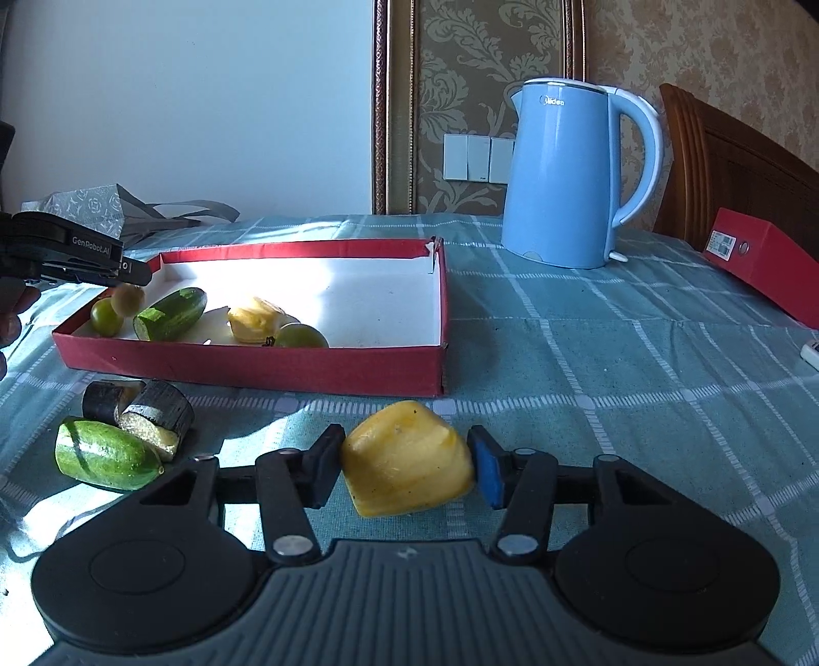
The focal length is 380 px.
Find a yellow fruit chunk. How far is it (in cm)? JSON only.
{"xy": [407, 465], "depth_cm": 11.9}
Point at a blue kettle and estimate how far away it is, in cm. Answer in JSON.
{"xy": [578, 174], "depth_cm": 38.6}
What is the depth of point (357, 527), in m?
0.146
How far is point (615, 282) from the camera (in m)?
0.394
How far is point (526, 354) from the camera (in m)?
0.261
